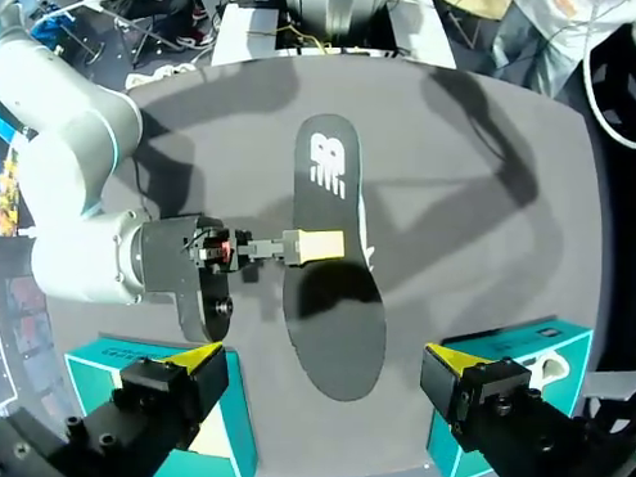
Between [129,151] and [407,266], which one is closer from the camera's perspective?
[129,151]

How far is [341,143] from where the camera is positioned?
23.2 centimetres

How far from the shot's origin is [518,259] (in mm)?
486

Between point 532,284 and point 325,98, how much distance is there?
621 mm

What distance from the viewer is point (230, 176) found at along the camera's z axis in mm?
487

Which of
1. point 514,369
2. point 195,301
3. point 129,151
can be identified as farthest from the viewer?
point 129,151

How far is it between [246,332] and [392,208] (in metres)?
0.357

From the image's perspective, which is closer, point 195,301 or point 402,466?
point 195,301

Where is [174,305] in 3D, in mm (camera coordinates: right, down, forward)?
(-289, 129, 477)

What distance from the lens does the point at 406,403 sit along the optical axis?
18.68 inches

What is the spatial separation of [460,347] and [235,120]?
629 millimetres

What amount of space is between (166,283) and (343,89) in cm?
48.1

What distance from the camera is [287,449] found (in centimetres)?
46.7

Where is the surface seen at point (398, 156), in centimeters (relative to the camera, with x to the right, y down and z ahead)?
(15.3, -15.9, 49.0)

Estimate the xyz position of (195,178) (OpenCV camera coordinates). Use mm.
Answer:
(-239, -119, 486)

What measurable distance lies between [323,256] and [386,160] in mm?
339

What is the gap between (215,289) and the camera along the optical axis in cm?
22.8

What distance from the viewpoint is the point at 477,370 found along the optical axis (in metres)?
0.068

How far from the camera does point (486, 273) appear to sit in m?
0.485

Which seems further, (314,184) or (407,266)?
(407,266)

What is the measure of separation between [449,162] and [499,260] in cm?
23.4

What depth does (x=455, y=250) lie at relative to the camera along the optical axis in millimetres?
486

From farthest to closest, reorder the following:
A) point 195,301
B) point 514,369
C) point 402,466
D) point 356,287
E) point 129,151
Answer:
point 402,466
point 129,151
point 356,287
point 195,301
point 514,369
